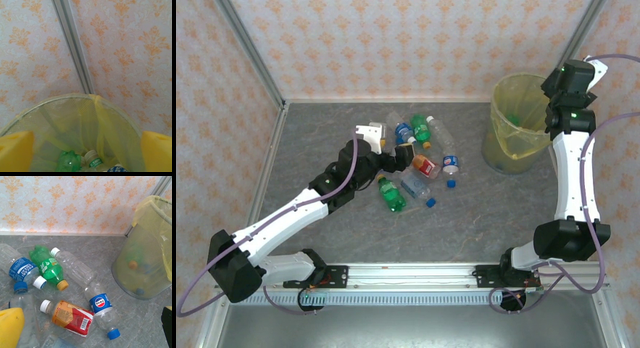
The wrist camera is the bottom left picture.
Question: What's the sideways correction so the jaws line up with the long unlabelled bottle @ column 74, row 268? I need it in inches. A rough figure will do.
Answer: Left by 2 inches.

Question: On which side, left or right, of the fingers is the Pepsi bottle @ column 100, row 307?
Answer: Right.

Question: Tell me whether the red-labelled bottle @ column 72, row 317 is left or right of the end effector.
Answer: Left.

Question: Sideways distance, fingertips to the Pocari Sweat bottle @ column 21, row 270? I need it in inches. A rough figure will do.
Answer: Left by 7 inches.

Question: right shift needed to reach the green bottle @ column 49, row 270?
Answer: No.

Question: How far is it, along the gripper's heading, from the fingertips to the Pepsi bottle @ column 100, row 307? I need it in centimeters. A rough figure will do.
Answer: 22 centimeters.

